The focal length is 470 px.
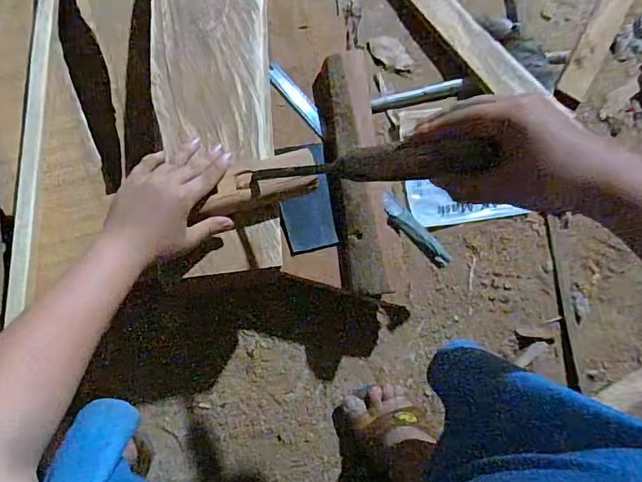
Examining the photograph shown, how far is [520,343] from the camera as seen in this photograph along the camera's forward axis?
26.63 inches

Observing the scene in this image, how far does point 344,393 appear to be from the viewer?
63.1 centimetres

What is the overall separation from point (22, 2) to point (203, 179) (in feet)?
1.384

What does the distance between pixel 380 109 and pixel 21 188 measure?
1.594 ft

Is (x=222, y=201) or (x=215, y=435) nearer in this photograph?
(x=222, y=201)

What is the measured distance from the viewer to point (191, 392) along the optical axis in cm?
59.9

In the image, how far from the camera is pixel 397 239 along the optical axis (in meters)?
0.604

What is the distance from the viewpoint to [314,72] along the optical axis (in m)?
0.620

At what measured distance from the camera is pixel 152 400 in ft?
1.915

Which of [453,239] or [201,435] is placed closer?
[201,435]

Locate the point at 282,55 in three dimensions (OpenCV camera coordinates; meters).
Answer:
(-0.053, -0.233, 0.621)

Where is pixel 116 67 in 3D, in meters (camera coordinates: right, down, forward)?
(-0.254, -0.211, 0.569)

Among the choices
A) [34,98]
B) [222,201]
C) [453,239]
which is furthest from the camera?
[453,239]

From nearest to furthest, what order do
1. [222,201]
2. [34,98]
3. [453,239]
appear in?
[222,201] → [34,98] → [453,239]

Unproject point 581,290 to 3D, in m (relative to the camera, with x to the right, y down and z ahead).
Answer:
(0.350, 0.072, 0.703)

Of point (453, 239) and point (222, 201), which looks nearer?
point (222, 201)

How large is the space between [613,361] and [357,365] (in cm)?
35.4

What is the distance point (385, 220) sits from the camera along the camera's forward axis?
59.0 centimetres

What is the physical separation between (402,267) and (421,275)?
7.3cm

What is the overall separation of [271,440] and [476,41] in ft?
1.989

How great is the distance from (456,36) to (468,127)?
42.9 cm

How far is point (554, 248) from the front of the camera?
0.708m

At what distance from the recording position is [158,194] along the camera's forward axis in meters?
0.416
